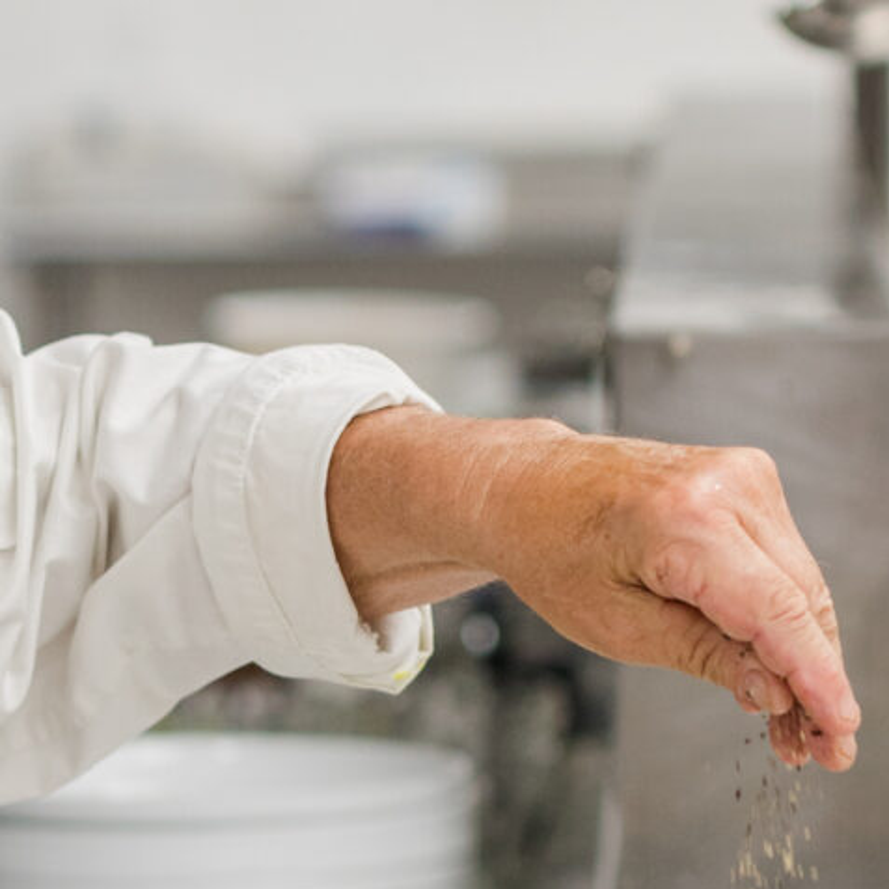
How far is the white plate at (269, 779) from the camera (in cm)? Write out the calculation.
Edge pixels: (14, 806), (465, 806)
Actual size ≈ 25.8 cm
Size in the image = 465 − 14 = 451 px
Focal length ≈ 4600 px
Distance = focal length × actual size / size in the image = 4600 × 25.8 / 451 = 263.1 cm
